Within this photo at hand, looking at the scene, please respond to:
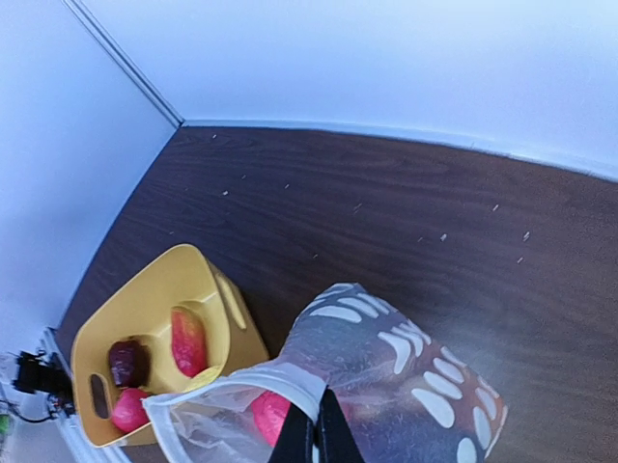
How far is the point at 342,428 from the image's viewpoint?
0.069 m

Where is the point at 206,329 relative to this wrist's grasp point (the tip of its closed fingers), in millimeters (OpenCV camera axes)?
(-168, 100, 382)

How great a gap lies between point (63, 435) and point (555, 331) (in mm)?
918

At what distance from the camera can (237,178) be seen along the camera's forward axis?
63.1 cm

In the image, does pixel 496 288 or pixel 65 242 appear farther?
pixel 65 242

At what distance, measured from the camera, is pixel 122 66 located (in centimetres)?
71.9

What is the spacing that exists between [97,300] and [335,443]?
0.777 meters

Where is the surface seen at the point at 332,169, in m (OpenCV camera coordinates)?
(0.032, -0.101, 0.542)

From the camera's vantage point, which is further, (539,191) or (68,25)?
(68,25)

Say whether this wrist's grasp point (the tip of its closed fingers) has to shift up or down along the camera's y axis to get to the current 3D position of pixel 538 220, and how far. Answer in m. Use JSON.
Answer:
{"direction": "up", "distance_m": 0.067}

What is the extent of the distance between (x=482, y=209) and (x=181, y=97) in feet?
2.530

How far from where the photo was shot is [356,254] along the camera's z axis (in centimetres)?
44.6

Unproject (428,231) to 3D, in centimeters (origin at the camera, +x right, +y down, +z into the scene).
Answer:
(15.3, 0.2, 42.0)

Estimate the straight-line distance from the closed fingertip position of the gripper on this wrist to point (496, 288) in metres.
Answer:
0.334

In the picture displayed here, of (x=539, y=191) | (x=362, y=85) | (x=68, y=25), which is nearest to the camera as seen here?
(x=539, y=191)

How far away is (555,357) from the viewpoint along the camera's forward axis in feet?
0.906

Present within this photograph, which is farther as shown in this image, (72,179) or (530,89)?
(72,179)

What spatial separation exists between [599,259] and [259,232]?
50.6cm

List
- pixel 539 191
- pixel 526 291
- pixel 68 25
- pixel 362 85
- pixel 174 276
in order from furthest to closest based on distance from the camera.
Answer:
pixel 68 25
pixel 362 85
pixel 174 276
pixel 539 191
pixel 526 291

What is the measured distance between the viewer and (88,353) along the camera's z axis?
434mm

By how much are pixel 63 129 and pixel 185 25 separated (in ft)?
1.405

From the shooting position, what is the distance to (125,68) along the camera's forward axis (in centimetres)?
72.6

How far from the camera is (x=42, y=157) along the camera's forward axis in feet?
2.002

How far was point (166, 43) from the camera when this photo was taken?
604 mm

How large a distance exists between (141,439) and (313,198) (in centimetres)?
45.1

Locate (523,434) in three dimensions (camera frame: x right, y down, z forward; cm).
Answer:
(22.4, 21.9, 25.1)

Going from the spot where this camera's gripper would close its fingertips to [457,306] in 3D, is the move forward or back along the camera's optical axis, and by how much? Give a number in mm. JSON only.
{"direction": "forward", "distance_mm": 265}
